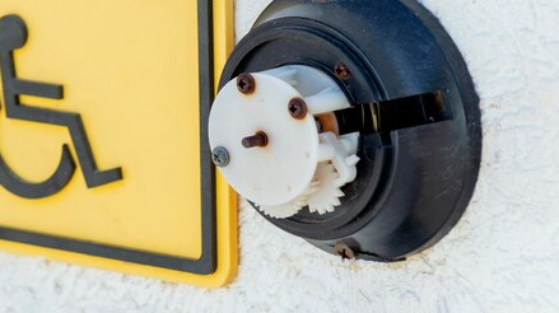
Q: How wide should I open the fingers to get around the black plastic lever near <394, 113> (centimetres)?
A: 1.0 cm.
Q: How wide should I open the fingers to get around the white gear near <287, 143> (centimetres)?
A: 4.6 cm.
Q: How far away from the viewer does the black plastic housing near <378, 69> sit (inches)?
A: 25.9 in.
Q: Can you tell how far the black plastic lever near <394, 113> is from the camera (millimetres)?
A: 654 mm.
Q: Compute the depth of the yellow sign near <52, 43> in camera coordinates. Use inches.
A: 29.8 in.
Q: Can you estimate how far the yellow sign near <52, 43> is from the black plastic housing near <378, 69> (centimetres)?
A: 15.0 cm.
